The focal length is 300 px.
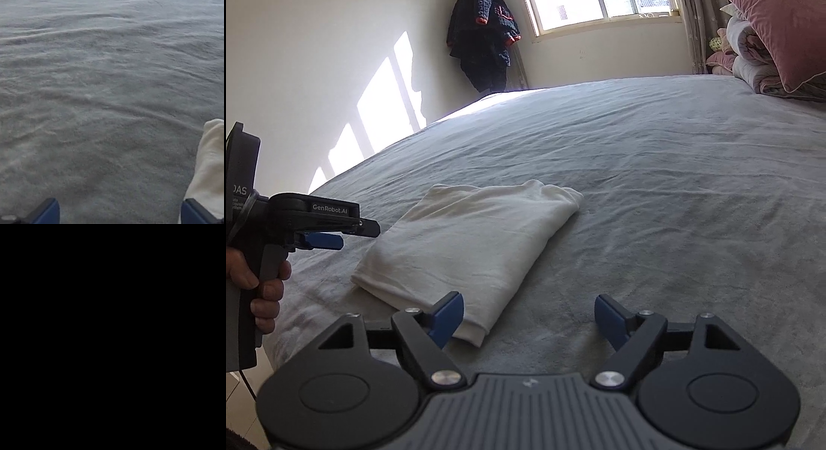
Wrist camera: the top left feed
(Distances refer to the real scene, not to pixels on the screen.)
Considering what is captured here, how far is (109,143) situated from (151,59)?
17.5 centimetres

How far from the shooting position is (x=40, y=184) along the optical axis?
20.3 centimetres

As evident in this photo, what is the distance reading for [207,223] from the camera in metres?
0.103

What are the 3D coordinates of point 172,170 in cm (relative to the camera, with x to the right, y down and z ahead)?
(4.7, 4.5, 22.6)

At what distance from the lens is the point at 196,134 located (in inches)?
10.32

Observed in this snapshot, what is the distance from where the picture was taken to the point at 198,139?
0.257m

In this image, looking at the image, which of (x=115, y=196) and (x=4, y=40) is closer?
(x=115, y=196)

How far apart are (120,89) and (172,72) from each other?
82mm

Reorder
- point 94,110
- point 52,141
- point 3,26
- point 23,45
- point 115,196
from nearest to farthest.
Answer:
point 115,196, point 52,141, point 94,110, point 23,45, point 3,26

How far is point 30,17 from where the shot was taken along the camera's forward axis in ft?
1.569

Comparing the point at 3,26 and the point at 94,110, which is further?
the point at 3,26

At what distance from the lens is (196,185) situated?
18.8 cm

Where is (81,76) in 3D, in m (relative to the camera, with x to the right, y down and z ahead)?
(-0.033, -0.039, 0.326)

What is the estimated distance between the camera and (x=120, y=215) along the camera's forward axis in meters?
0.190

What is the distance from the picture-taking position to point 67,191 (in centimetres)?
20.1

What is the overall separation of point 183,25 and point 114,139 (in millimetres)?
324

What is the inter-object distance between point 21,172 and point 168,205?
108 millimetres

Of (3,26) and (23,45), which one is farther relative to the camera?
(3,26)

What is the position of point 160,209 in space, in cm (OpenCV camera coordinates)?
(3.3, 6.6, 19.5)

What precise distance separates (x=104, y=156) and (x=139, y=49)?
210 mm

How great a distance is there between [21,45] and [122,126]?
8.31 inches

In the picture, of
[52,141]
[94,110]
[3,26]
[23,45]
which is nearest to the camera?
[52,141]

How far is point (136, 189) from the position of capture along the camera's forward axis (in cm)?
20.7
